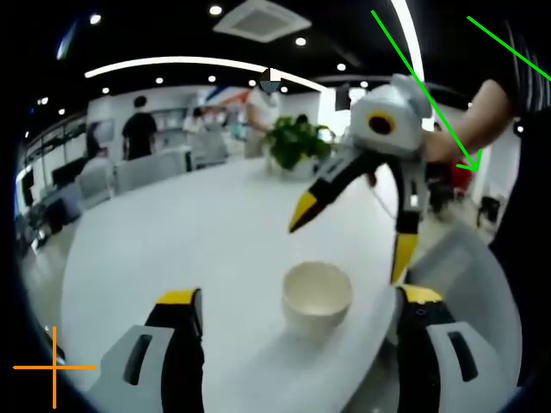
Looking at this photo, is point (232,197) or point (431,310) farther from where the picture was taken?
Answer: point (232,197)
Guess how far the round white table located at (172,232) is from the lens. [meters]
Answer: ~0.438 m
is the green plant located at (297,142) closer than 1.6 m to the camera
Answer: yes
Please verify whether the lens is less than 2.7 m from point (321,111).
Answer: no
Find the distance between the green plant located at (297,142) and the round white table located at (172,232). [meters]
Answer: ~0.605 m
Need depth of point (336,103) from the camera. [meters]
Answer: ~2.124 m
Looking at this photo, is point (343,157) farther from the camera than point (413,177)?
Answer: yes
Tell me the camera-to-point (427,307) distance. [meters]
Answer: ~0.067 m
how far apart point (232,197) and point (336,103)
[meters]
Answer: ~2.173 m
